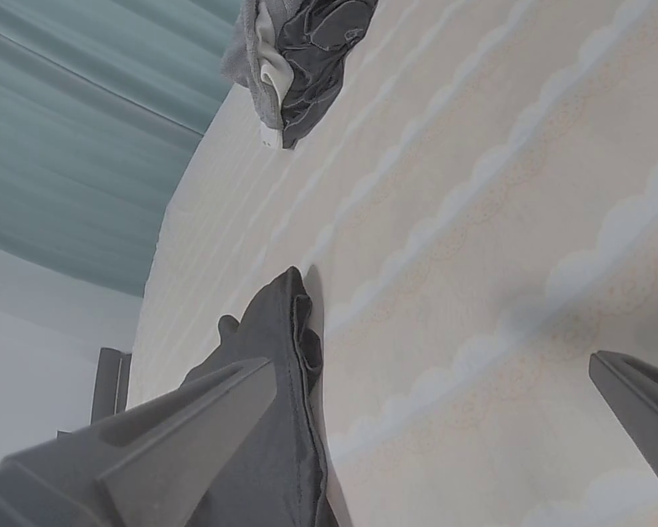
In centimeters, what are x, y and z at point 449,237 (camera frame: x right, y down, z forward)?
(6.3, -1.3, 17.6)

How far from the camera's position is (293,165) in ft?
1.316

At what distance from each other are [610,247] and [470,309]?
70 millimetres

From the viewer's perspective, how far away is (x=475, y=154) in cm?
17.2

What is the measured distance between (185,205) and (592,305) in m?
1.213

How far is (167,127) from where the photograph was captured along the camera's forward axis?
5.686ft

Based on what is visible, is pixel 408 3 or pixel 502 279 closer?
pixel 502 279

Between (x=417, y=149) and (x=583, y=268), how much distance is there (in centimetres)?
13.9

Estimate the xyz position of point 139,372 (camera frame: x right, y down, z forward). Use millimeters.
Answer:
(-604, 353, 1079)

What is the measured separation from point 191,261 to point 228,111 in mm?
572

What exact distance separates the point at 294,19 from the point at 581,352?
0.457 metres

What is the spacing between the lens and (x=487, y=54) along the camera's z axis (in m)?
0.178

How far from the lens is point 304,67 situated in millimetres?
378

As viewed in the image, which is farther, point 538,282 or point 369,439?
point 369,439

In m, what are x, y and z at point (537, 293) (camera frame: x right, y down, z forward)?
(0.084, 0.015, 0.126)

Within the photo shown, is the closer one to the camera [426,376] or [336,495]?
[426,376]

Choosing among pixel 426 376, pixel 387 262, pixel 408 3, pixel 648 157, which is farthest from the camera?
pixel 408 3

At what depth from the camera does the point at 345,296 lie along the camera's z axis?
0.802 ft

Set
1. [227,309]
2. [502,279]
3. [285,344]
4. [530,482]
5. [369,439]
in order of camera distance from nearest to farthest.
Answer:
[530,482] → [502,279] → [369,439] → [285,344] → [227,309]

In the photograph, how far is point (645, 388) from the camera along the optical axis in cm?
5.7

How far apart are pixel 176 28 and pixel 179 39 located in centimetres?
5.6

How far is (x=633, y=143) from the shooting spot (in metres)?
0.096

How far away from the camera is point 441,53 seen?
219 mm
